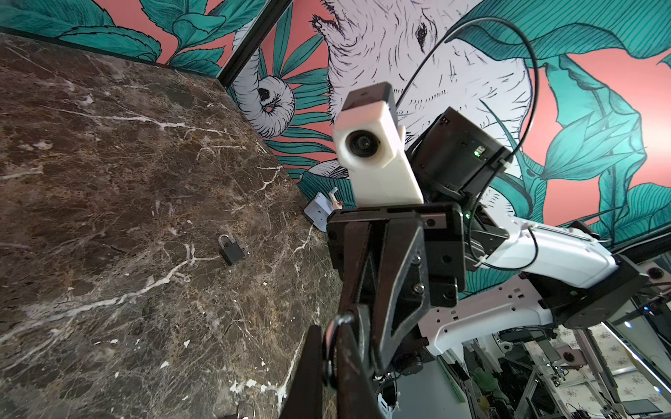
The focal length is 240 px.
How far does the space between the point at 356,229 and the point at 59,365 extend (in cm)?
27.9

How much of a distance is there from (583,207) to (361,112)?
759 millimetres

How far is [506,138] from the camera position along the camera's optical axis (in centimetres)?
59.2

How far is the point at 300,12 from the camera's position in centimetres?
62.2

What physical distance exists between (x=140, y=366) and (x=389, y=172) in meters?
0.304

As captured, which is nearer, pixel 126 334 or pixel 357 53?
pixel 126 334

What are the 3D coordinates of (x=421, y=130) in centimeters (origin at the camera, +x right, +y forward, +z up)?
(22.9, 63.4, 19.9)

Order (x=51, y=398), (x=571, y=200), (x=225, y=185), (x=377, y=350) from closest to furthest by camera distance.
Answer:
1. (x=377, y=350)
2. (x=51, y=398)
3. (x=225, y=185)
4. (x=571, y=200)

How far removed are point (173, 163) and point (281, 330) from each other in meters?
0.324

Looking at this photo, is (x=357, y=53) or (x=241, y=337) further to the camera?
(x=357, y=53)

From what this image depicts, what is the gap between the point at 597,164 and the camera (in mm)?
566

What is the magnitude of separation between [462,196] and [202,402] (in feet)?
1.137

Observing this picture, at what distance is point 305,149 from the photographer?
2.410ft

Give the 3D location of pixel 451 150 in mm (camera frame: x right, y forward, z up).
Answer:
(103, 212, 49)

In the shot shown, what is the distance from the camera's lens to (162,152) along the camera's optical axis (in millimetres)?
389

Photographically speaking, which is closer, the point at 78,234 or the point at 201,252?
the point at 78,234

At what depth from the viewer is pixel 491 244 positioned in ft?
0.872

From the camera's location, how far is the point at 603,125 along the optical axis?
21.18 inches

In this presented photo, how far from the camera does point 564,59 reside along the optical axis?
20.35 inches

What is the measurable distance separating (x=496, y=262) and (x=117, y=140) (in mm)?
536

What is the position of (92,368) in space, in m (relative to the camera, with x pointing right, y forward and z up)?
(-0.224, 0.214, -0.137)

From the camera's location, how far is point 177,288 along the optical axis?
30.4cm

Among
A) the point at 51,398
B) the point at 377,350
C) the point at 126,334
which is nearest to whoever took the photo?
the point at 377,350
